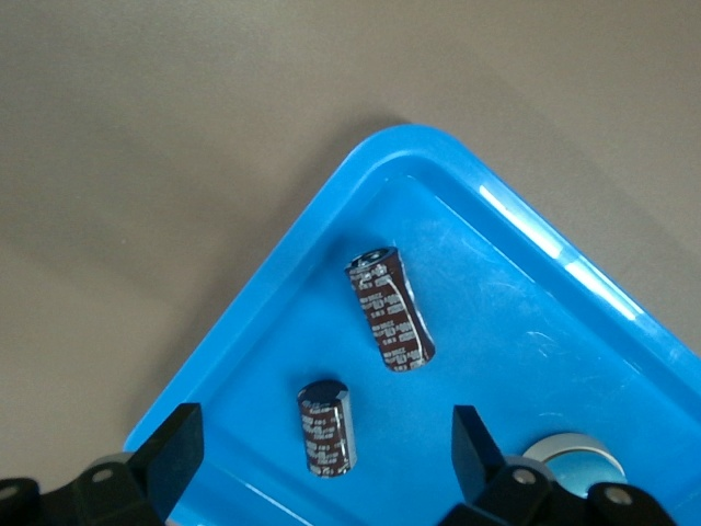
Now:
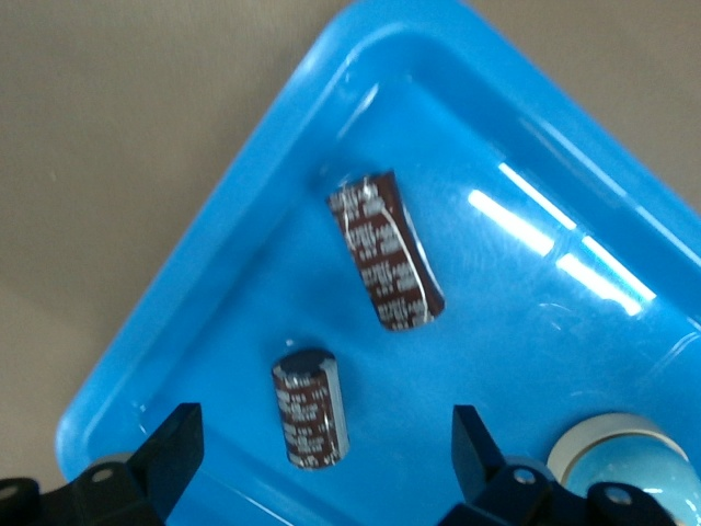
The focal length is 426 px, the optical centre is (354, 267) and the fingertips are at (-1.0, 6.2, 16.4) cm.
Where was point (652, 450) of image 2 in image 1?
[595, 464]
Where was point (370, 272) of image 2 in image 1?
[379, 327]
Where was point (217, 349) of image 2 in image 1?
[252, 380]
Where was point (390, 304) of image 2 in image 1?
[393, 351]
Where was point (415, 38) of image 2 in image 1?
[416, 159]
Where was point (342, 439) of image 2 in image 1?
[352, 453]
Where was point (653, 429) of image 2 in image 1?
[598, 446]
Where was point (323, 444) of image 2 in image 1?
[338, 457]
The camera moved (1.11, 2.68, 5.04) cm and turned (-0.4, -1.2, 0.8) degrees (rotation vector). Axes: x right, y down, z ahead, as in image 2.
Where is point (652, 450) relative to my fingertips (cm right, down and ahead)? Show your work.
Same point in image 1: (595, 464)
Lens distortion: small
With the camera's turn undone = (595, 464) rotated by (0.4, 1.2, -0.8) degrees = (609, 459)
Shift in x = 609 − 652 = -43 px
Pixels from centre = 609 − 354 = 255 px
Depth = (focal length × move right − pixels from centre × move ahead) / shift = (426 × 1.11 − 255 × 5.04) / (-43) = (472.86 − 1285.2) / (-43) = -812.34 / (-43) = 18.9 cm
Right of the camera ≈ 13.4 cm
Down from the camera ≈ 8.3 cm
From the fingertips = (right, down, depth) − fingertips = (13.4, 8.3, 18.9) − (-1.0, 6.2, 16.4) = (14.4, 2.1, 2.5) cm
If I closed now, would that point be between the fingertips? no
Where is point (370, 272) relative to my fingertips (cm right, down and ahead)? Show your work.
Same point in image 1: (379, 327)
Lens distortion: small
With the camera's turn undone = (379, 327) rotated by (0.4, 1.2, -0.8) degrees = (389, 324)
Shift in y = 324 − 272 = 52 px
Pixels from centre = 324 − 267 = 57 px
Depth = (focal length × move down − pixels from centre × move ahead) / shift = (426 × 2.68 − 57 × 5.04) / 52 = (1141.68 − 287.28) / 52 = 854.4 / 52 = 16.4 cm
Right of the camera = (x − centre x) × depth / focal length = (370 − 354) × 16.4 / 426 = 0.6 cm
Down from the camera = (y − centre y) × depth / focal length = (272 − 267) × 16.4 / 426 = 0.2 cm
From the fingertips = (right, down, depth) − fingertips = (0.6, 0.2, 16.4) − (-1.0, 6.2, 16.4) = (1.6, -6.0, 0.0) cm
If I closed now, would that point be between the fingertips? no
